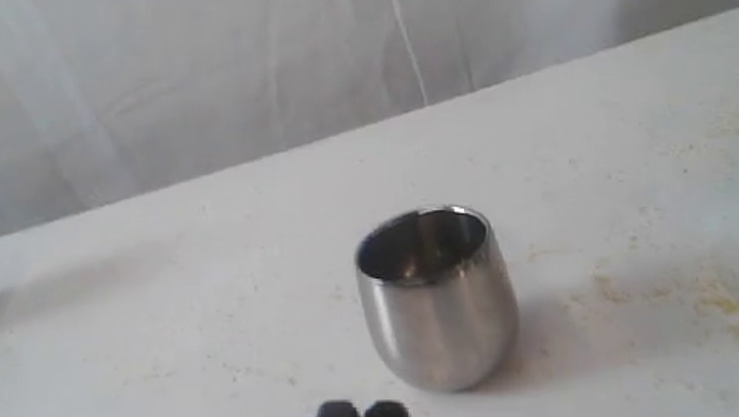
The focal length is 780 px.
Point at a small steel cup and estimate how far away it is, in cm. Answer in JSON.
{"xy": [428, 301], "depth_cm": 34.2}
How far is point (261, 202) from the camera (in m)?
0.640
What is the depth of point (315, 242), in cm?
55.4
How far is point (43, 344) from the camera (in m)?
0.545
